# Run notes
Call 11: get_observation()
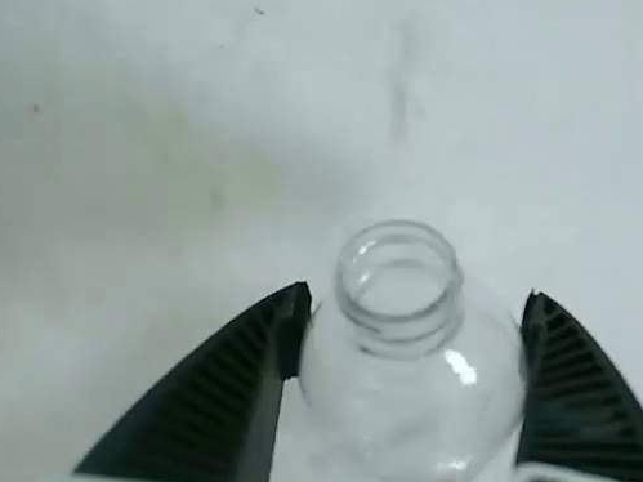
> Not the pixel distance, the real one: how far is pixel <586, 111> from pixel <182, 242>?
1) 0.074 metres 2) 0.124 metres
2)
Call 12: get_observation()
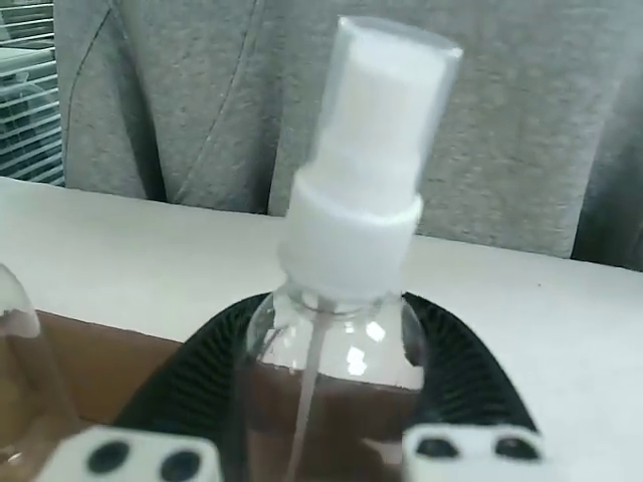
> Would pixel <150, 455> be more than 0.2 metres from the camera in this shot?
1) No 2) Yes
1)
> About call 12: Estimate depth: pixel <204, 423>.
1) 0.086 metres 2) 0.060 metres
1)
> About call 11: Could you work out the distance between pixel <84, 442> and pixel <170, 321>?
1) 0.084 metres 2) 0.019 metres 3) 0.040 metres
3)
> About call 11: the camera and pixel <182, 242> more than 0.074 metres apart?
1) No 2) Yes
2)
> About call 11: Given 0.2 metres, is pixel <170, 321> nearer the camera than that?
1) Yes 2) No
1)
